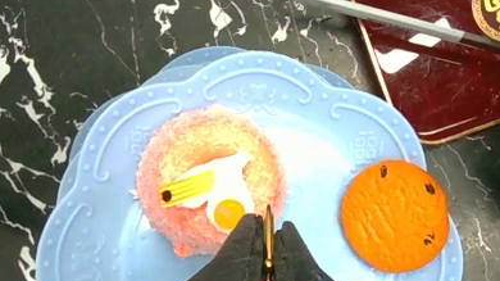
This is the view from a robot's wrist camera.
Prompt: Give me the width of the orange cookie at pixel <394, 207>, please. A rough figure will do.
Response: The physical width of the orange cookie at pixel <394, 207> comes out to 4 centimetres.

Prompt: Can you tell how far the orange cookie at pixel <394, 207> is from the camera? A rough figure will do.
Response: Seen from the camera, the orange cookie at pixel <394, 207> lies at a depth of 21 centimetres.

